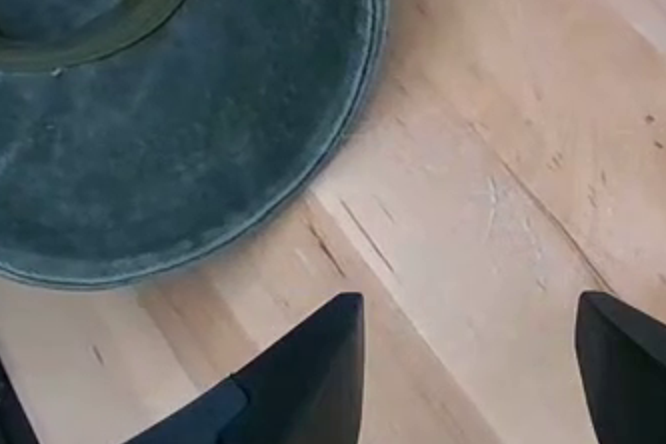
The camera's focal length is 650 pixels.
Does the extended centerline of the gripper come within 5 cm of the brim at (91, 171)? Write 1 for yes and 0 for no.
0
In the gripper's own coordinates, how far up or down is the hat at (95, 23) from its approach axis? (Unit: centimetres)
Up: 4.1 cm
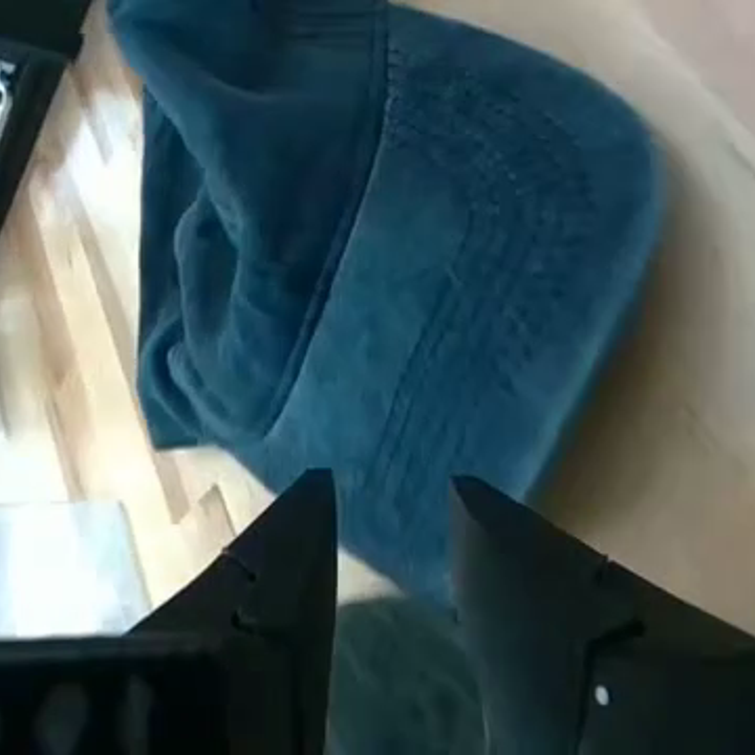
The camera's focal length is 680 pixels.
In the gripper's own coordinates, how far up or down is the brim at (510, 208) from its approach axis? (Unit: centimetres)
Up: 4.1 cm
